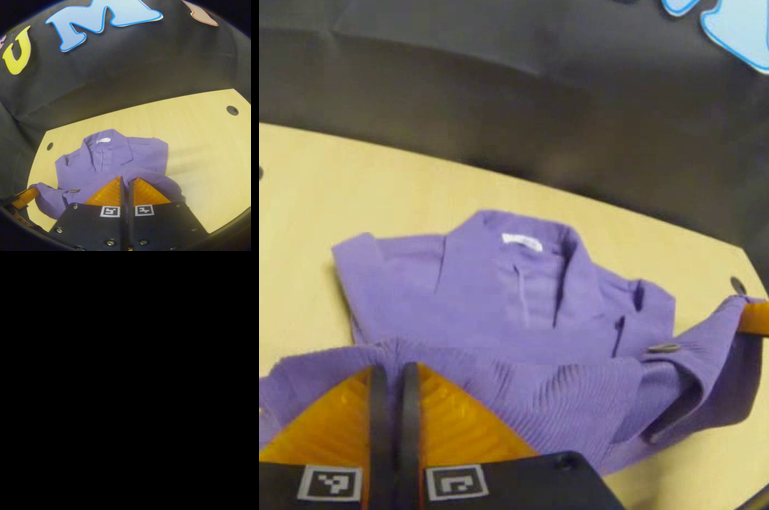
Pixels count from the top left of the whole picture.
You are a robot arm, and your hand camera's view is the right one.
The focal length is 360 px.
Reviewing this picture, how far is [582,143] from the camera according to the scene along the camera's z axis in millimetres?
530

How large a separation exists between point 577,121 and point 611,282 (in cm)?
26.9

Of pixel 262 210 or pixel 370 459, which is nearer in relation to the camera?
pixel 370 459

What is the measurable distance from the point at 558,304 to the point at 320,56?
518 mm

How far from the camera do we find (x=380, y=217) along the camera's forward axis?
1.327ft

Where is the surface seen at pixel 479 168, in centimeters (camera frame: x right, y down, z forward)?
(-5.3, -16.0, 56.3)

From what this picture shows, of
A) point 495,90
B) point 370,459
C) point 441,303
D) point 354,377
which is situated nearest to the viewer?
point 370,459

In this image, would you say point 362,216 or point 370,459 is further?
point 362,216

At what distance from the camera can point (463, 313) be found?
319 mm

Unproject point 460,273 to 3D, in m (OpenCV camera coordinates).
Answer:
(-0.053, 0.021, 0.352)

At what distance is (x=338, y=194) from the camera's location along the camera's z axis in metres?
0.40

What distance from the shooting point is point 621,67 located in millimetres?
410

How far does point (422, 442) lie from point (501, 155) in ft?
1.70

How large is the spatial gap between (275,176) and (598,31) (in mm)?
494

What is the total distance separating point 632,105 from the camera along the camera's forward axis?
46.1 cm

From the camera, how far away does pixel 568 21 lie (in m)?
0.36

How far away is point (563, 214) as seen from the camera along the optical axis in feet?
1.83
